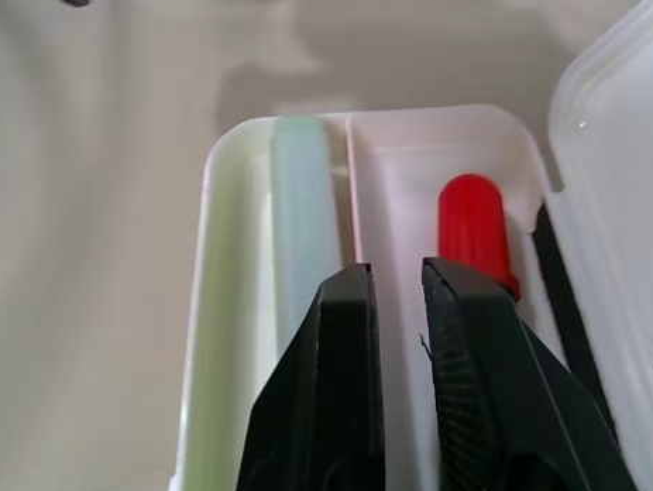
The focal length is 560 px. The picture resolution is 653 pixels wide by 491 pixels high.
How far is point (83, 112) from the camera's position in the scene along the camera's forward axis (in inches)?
6.85

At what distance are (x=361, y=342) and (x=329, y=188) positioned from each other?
0.229 ft

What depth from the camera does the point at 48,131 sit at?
0.171 metres

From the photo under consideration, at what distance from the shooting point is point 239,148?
0.476 feet

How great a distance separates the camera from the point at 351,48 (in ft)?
0.595

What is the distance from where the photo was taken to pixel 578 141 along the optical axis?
14.1 cm

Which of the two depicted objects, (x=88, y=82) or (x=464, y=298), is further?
(x=88, y=82)

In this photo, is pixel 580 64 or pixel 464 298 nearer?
pixel 464 298

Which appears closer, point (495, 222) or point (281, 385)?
point (281, 385)

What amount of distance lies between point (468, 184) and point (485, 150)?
19mm

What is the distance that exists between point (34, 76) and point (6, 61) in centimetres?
1.5

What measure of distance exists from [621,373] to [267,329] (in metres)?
0.078

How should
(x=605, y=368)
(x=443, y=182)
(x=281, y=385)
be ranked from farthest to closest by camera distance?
(x=443, y=182) > (x=605, y=368) > (x=281, y=385)

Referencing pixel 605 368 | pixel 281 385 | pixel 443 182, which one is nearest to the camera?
pixel 281 385

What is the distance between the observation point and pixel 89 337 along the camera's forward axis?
13.2cm

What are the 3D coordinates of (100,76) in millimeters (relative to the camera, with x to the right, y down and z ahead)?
(-73, -55, 182)

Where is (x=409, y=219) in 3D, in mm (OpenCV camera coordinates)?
(22, -7, 145)

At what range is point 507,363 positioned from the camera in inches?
2.58

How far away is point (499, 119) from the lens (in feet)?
0.491

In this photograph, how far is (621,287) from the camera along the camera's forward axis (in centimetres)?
12.2

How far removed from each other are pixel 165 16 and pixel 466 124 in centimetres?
11.6

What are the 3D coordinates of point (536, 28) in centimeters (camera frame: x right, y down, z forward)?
(7.0, -7.3, 18.1)

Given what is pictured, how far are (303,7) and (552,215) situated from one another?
114mm
